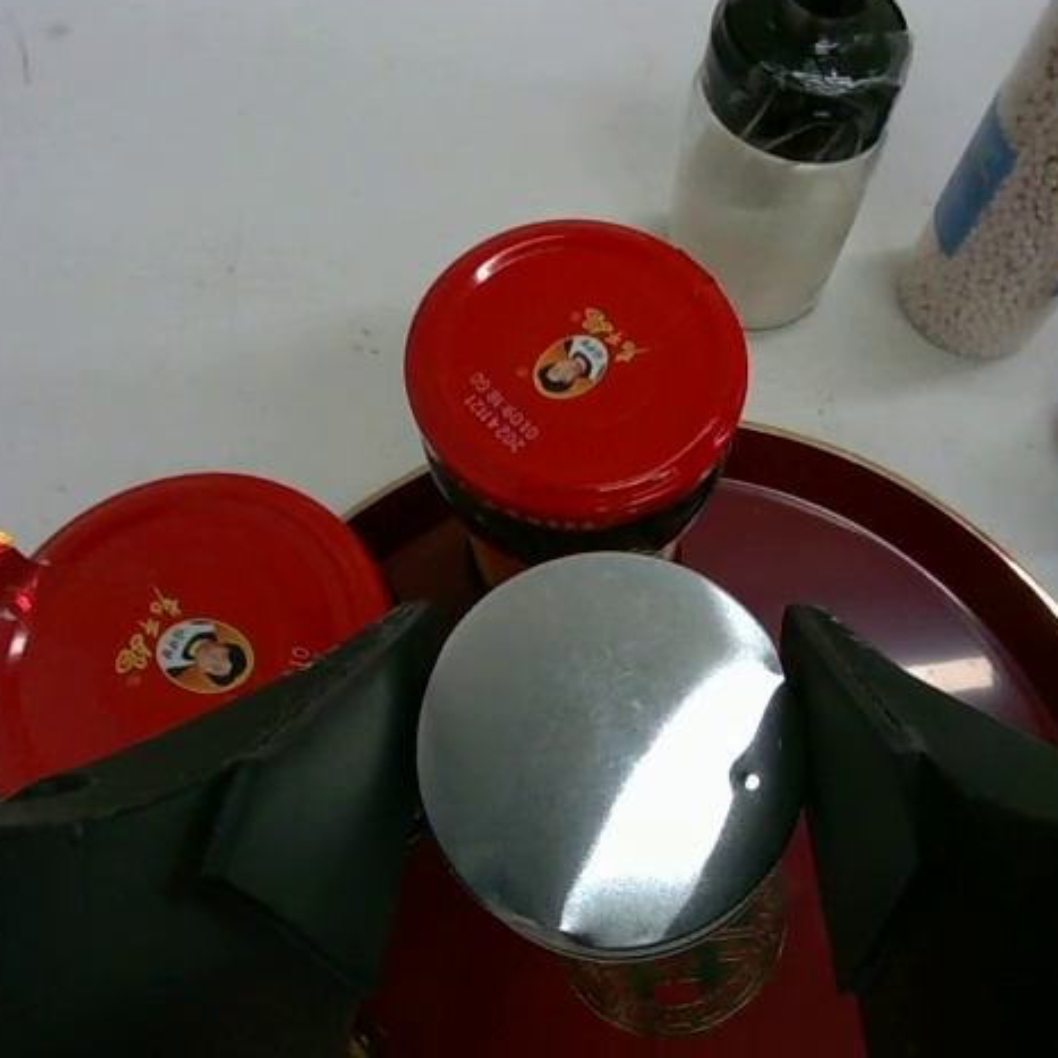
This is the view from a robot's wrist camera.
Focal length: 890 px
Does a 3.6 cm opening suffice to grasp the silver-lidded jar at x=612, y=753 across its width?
nope
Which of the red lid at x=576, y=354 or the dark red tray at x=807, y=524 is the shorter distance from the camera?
the red lid
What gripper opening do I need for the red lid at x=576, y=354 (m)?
~0.065 m
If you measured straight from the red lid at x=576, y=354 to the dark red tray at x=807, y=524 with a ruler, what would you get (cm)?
~15.8 cm
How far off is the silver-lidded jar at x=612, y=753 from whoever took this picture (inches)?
~4.5 in
